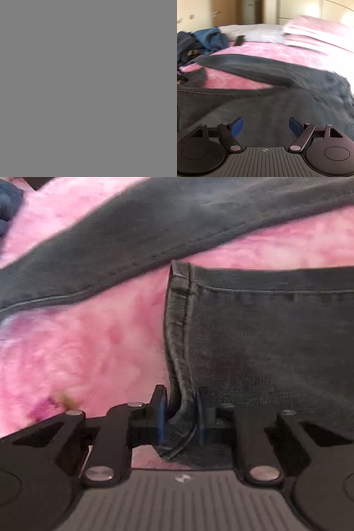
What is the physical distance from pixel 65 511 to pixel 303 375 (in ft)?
0.46

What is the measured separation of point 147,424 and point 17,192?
0.48 m

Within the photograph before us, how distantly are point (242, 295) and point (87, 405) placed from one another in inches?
5.17

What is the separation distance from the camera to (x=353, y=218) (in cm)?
23.6

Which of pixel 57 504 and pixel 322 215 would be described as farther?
pixel 322 215

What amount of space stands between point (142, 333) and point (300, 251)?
0.509 ft

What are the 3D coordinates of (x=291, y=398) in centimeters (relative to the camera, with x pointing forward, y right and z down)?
(14.3, 6.2, 2.5)

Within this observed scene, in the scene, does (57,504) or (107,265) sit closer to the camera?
(57,504)

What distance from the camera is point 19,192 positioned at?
1.222 ft

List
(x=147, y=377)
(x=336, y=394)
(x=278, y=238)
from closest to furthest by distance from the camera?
(x=336, y=394) < (x=147, y=377) < (x=278, y=238)

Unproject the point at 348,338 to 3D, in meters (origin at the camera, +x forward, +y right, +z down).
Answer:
(0.151, 0.106, -0.008)

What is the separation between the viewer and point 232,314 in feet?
0.60

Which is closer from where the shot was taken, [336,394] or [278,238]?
[336,394]

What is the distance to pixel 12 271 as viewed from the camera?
0.25m

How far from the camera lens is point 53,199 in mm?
366

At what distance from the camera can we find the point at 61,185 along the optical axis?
0.39 m

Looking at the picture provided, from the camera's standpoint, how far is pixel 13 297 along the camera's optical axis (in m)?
0.22

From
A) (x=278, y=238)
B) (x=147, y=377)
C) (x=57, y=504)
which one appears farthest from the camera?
(x=278, y=238)

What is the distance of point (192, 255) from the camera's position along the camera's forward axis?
237 millimetres

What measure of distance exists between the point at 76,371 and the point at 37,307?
8.3 centimetres

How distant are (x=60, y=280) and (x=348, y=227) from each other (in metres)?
0.29

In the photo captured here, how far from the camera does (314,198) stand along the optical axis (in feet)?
0.83

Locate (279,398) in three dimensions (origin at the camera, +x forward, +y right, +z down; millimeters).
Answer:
(145, 55, 25)
